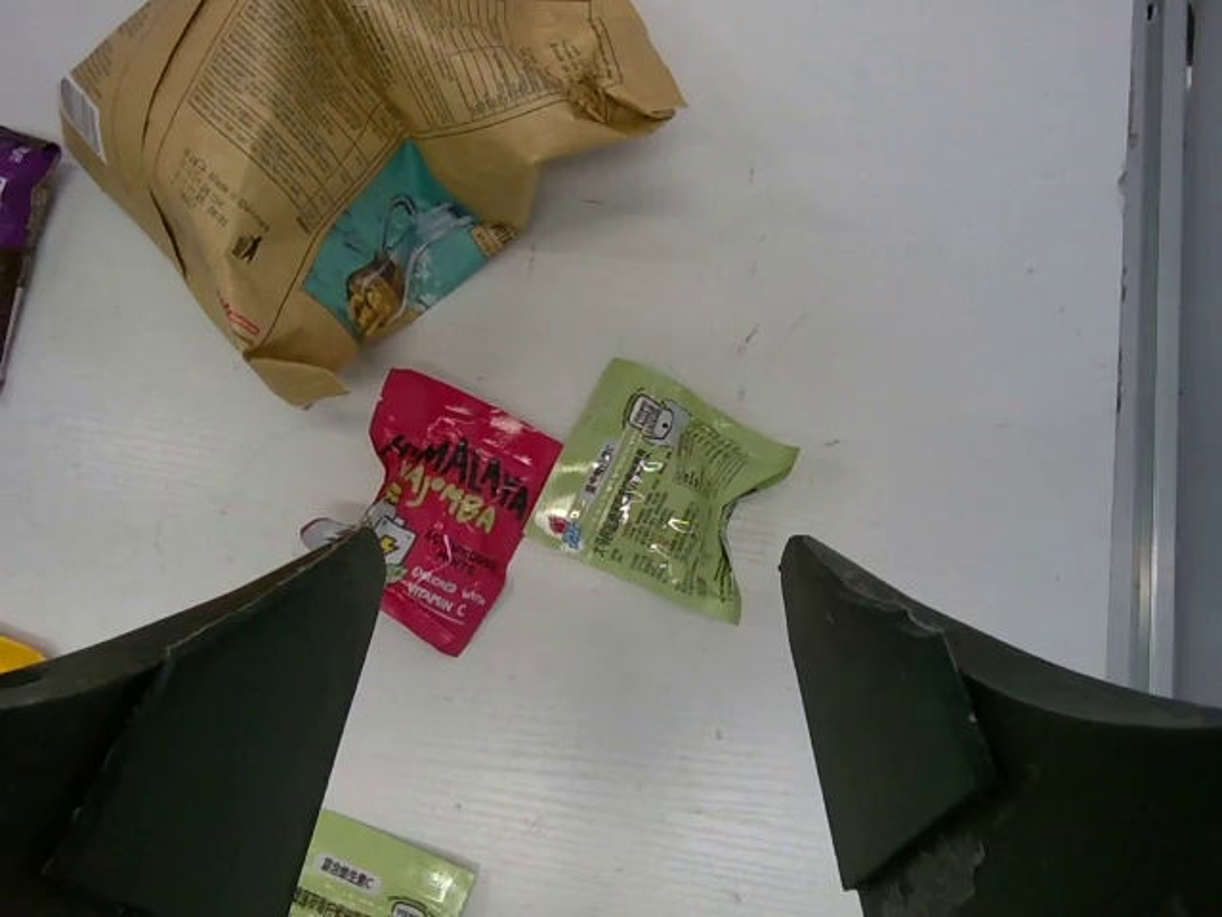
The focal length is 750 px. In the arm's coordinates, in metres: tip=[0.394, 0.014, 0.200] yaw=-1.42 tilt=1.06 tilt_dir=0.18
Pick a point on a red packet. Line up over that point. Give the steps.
Red packet: at (449, 505)
Where the gripper would land: (615, 579)
Gap right in the picture ≈ -0.070 m
Gap up in the picture ≈ 0.030 m
Picture right, in the arm's axes = (cos(yaw), sin(yaw)) = (cos(-1.42), sin(-1.42)) = (0.150, -0.989)
Picture up, in the arm's axes = (-sin(yaw), cos(yaw)) = (0.989, 0.150)
Move = gap right · picture right + gap up · picture up = -0.070 · (0.150, -0.989) + 0.030 · (0.989, 0.150) = (0.019, 0.074) m
Target = tip + move = (0.394, 0.014) + (0.019, 0.074) = (0.413, 0.088) m
Distance to move = √(0.019² + 0.074²) = 0.076 m
Already lined up (within 0.02 m)? 0.076 ≥ 0.02, so no
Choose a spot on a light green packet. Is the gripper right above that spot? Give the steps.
Light green packet: at (659, 488)
Where the gripper would land: (615, 579)
Gap right in the picture ≈ 0.019 m
Gap up in the picture ≈ 0.039 m
Picture right, in the arm's axes = (cos(yaw), sin(yaw)) = (cos(-1.42), sin(-1.42)) = (0.150, -0.989)
Picture up, in the arm's axes = (-sin(yaw), cos(yaw)) = (0.989, 0.150)
Move = gap right · picture right + gap up · picture up = 0.019 · (0.150, -0.989) + 0.039 · (0.989, 0.150) = (0.041, -0.013) m
Target = tip + move = (0.394, 0.014) + (0.041, -0.013) = (0.435, 0.001) m
Distance to move = √(0.041² + (-0.013)²) = 0.043 m
Lined up (within 0.02 m)? 0.043 ≥ 0.02, so no
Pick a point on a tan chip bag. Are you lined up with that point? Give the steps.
Tan chip bag: at (365, 155)
Where the gripper would land: (615, 579)
Gap right in the picture ≈ -0.091 m
Gap up in the picture ≈ 0.153 m
Picture right, in the arm's axes = (cos(yaw), sin(yaw)) = (cos(-1.42), sin(-1.42)) = (0.150, -0.989)
Picture up, in the arm's axes = (-sin(yaw), cos(yaw)) = (0.989, 0.150)
Move = gap right · picture right + gap up · picture up = -0.091 · (0.150, -0.989) + 0.153 · (0.989, 0.150) = (0.138, 0.113) m
Target = tip + move = (0.394, 0.014) + (0.138, 0.113) = (0.532, 0.127) m
Distance to move = √(0.138² + 0.113²) = 0.178 m
Lined up (within 0.02 m)? 0.178 ≥ 0.02, so no
